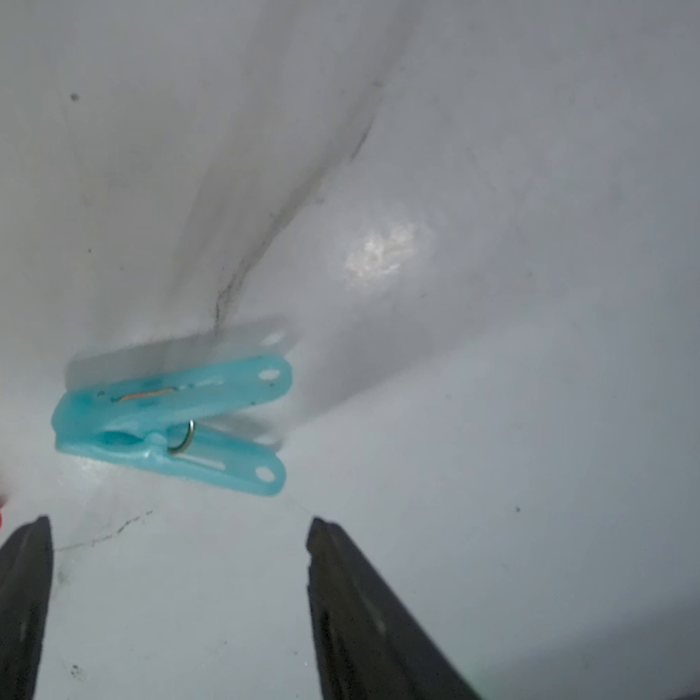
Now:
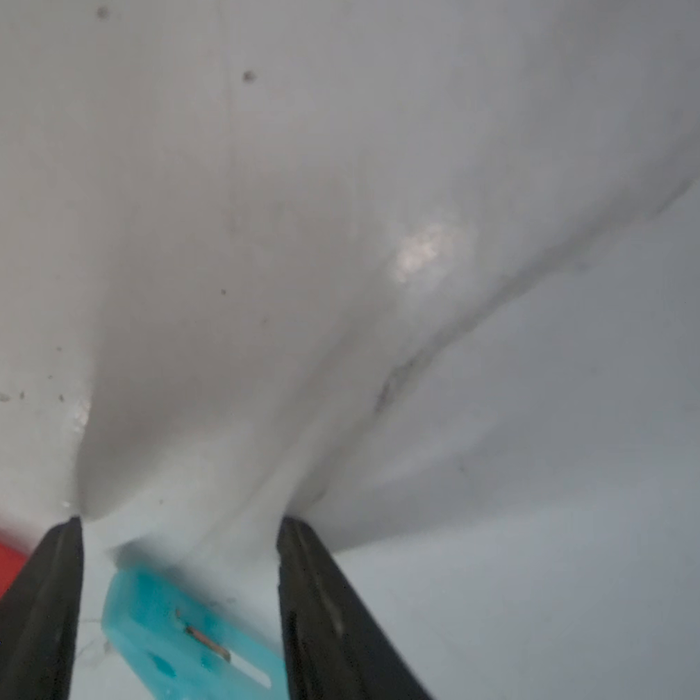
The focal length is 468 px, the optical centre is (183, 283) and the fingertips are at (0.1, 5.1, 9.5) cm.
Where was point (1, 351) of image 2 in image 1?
out of view
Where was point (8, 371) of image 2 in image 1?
out of view
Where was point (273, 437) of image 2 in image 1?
[148, 357]
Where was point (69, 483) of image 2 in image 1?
[6, 424]
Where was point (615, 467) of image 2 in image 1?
[389, 346]
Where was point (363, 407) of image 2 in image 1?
[206, 326]
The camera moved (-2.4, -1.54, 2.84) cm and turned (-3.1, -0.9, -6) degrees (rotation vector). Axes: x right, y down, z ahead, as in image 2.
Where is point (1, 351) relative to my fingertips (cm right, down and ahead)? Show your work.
Match in image 1: out of view, so can't triangulate
Depth by eye ≈ 8.4 cm
Right of the camera = (x - centre x) * depth / focal length = (1 - 183) * 8.4 / 468 = -3.3 cm
Down from the camera = (y - centre y) * depth / focal length = (351 - 283) * 8.4 / 468 = 1.2 cm
From the fingertips = (right, down, depth) - fingertips = (-3.3, 1.2, 8.4) - (0.1, 5.1, 9.5) = (-3.4, -3.9, -1.1) cm
Between the fingers? no
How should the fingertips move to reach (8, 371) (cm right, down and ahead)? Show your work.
Match in image 1: out of view, so can't triangulate
Depth by eye ≈ 8.6 cm
Right of the camera = (x - centre x) * depth / focal length = (8 - 183) * 8.6 / 468 = -3.2 cm
Down from the camera = (y - centre y) * depth / focal length = (371 - 283) * 8.6 / 468 = 1.6 cm
From the fingertips = (right, down, depth) - fingertips = (-3.2, 1.6, 8.6) - (0.1, 5.1, 9.5) = (-3.3, -3.5, -0.9) cm
Between the fingers? no
